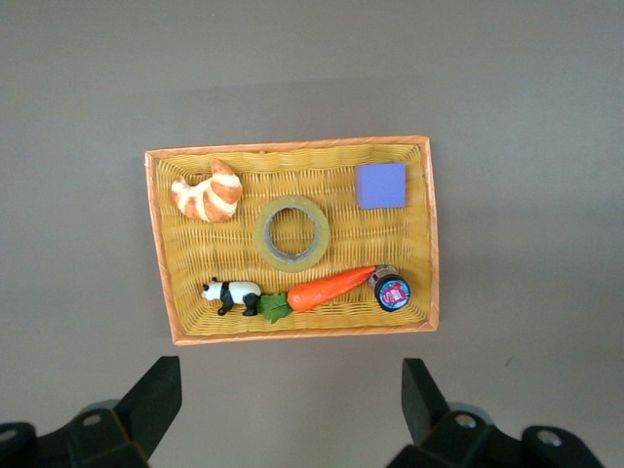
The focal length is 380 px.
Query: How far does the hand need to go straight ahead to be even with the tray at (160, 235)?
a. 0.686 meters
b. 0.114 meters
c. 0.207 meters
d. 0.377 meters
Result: d.
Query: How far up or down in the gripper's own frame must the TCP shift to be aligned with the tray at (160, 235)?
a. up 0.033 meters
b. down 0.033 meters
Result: a.
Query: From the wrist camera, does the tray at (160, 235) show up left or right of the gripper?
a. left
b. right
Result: a.
